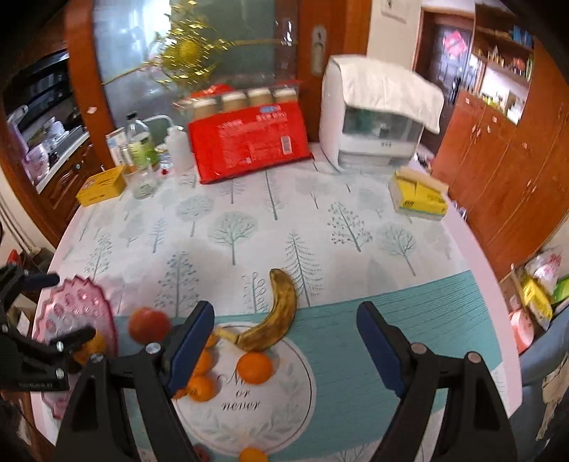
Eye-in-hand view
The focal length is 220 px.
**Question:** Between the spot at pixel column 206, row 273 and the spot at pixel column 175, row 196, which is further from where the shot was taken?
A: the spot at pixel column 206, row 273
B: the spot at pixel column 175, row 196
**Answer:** B

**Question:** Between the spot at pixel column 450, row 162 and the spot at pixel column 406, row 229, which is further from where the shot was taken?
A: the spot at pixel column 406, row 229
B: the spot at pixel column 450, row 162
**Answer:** B

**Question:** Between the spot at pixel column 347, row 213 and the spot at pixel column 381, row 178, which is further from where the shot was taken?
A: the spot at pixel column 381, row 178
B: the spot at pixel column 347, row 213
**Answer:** A

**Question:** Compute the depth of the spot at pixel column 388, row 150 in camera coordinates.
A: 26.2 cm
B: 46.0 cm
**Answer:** B

